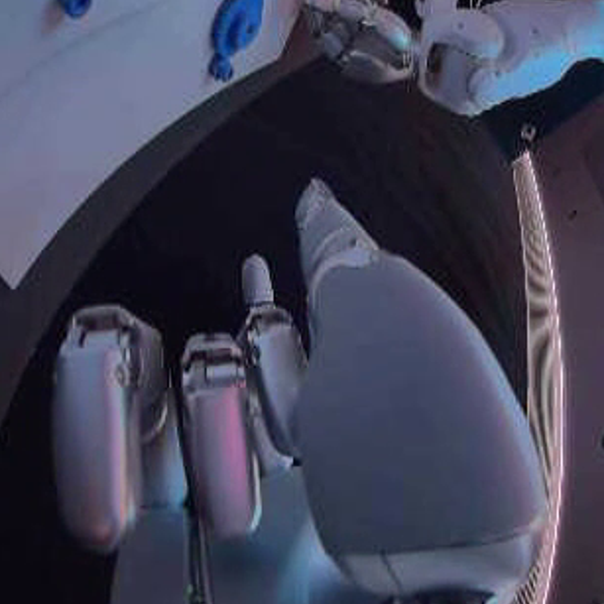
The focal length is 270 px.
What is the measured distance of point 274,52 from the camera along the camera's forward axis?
1.017 feet

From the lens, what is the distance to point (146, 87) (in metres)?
0.164

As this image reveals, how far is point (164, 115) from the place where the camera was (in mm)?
209

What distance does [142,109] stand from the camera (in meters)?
0.177

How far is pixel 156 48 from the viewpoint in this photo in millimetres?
145

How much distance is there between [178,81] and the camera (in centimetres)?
19.3

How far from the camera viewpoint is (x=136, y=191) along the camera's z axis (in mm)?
259

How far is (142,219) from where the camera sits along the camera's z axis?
28.0cm
